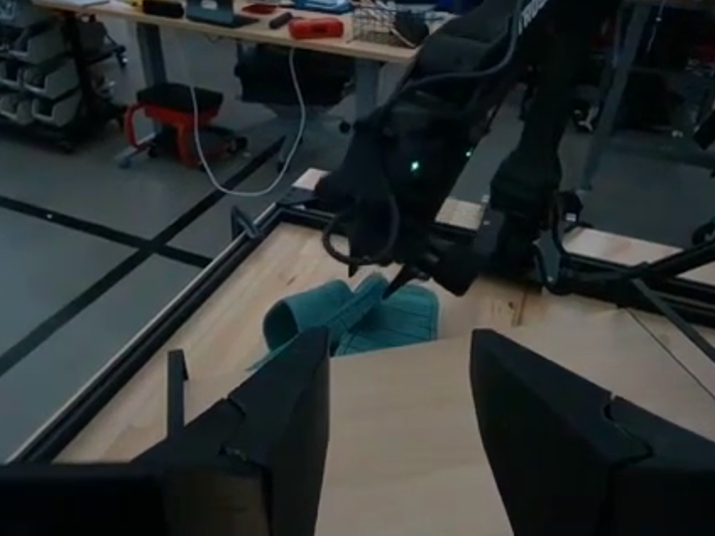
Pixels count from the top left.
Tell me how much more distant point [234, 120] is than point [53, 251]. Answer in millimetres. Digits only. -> 1205
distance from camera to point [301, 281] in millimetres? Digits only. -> 769
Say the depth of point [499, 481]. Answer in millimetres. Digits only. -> 92
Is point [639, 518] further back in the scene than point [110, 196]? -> nope
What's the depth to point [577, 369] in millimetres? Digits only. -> 458
